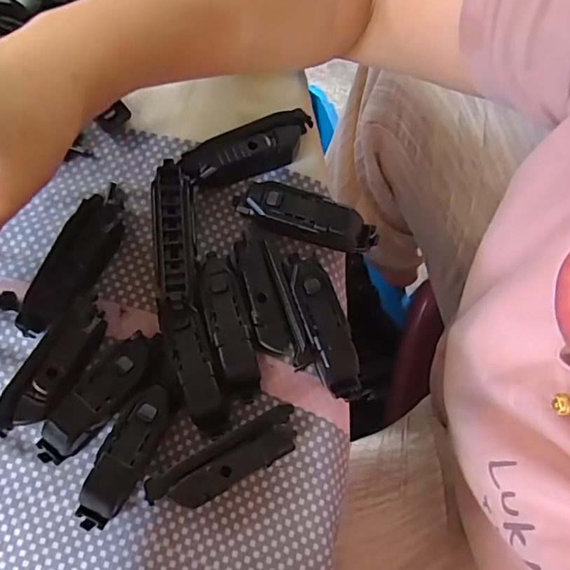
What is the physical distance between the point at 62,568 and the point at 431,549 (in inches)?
9.19

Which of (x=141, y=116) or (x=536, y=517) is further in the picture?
(x=141, y=116)

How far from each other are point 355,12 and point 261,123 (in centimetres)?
8.4

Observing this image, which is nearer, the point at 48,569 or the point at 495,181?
the point at 48,569

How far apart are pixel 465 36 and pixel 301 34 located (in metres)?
0.09

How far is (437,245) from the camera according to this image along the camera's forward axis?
48.6 centimetres

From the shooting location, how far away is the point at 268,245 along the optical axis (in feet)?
0.92

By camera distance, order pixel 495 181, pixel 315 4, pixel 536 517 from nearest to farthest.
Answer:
pixel 536 517 < pixel 315 4 < pixel 495 181

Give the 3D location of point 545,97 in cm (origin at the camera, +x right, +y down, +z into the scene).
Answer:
(13.0, -9.4, 25.5)

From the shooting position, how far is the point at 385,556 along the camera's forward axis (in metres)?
0.31

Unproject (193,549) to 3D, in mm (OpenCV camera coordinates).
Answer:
(-45, 130, 237)

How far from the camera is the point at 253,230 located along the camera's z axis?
28.3 centimetres

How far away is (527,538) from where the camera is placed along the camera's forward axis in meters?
0.23

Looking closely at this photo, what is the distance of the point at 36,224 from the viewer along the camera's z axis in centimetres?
27.5

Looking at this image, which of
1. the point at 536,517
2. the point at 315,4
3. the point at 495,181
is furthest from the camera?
the point at 495,181

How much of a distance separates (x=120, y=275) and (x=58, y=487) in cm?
11.3

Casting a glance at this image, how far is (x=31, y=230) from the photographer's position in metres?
0.27

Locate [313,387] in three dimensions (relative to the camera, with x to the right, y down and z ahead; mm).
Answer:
(15, 55, 262)

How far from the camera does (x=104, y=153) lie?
0.29 meters

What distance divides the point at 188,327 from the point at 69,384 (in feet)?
0.21

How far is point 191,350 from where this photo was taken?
9.59 inches

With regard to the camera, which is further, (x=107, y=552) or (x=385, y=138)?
(x=385, y=138)
